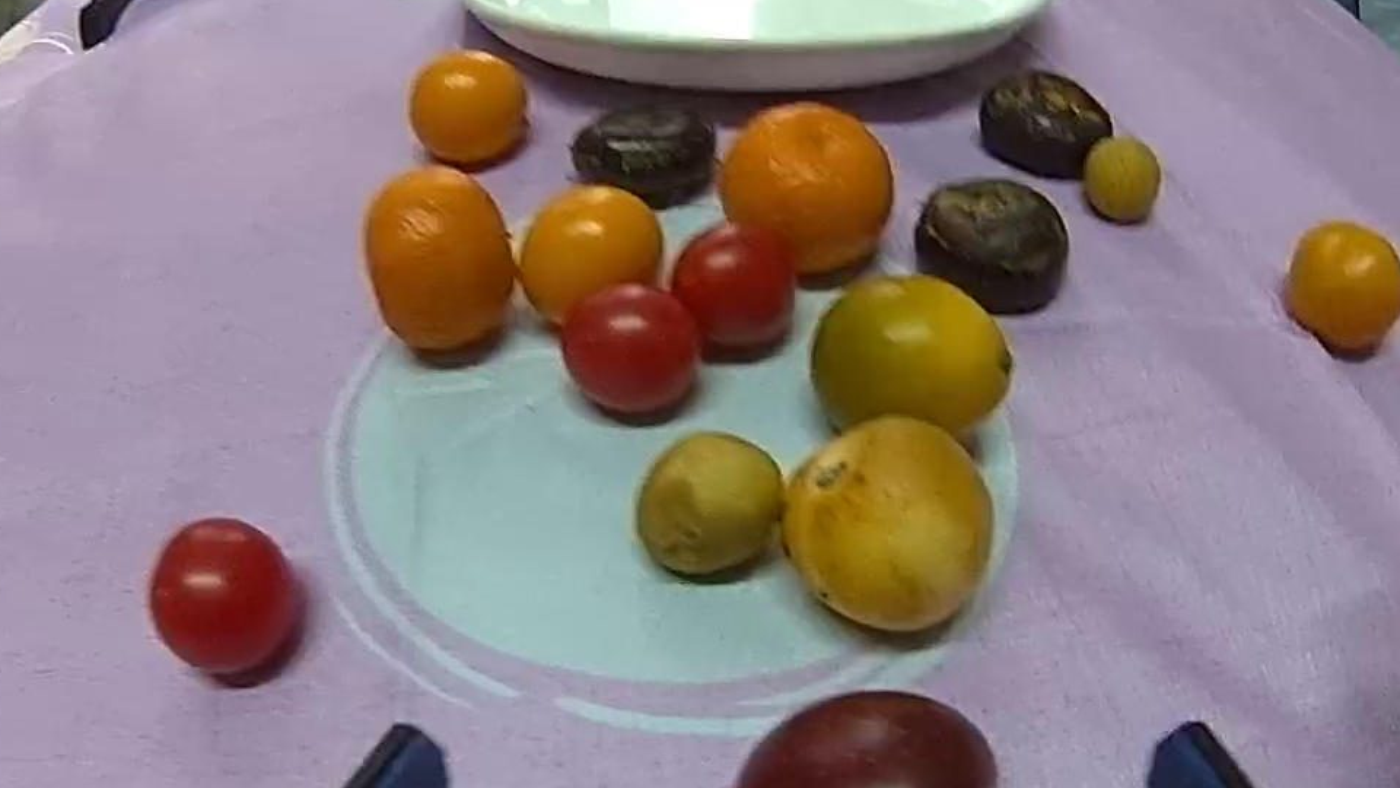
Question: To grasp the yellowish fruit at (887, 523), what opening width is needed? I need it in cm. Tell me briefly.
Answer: Just about 3.5 cm.

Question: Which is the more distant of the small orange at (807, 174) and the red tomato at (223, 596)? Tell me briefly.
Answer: Probably the small orange.

